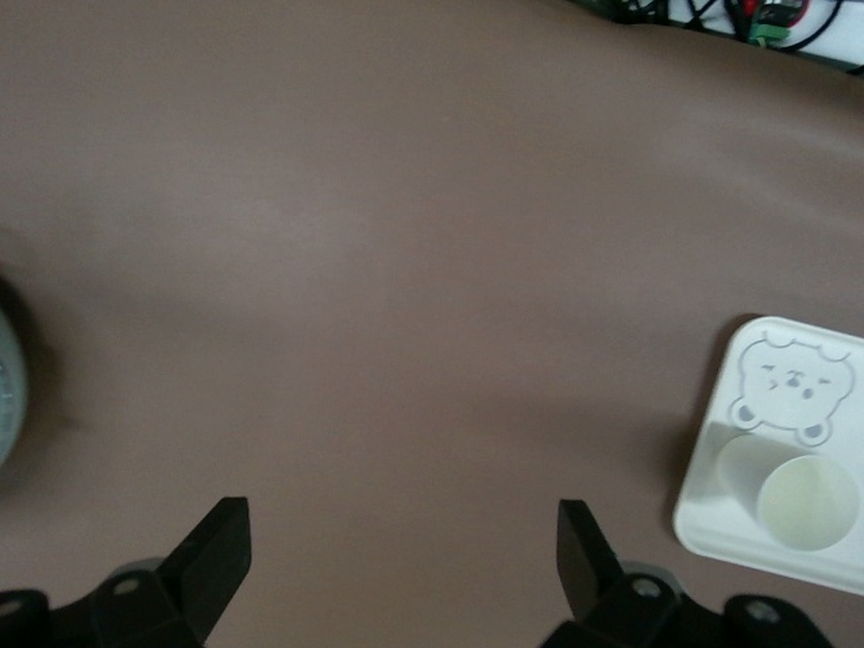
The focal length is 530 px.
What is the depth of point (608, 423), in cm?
46.6
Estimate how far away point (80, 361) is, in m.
0.47
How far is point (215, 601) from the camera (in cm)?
12.9
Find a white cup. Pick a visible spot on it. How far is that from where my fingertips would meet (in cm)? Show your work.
Where the fingertips would meet: at (403, 527), depth ≈ 16.4 cm
White cup: at (799, 493), depth ≈ 37.9 cm
Ahead = object depth - fingertip depth = 37.9 - 16.4 = 21.5 cm
Right of the fingertips ≈ 27.6 cm
Down from the fingertips ≈ 5.7 cm
Total distance = √(ahead² + right² + down²) = √(21.5² + 27.6² + 5.7²) = 35.4 cm
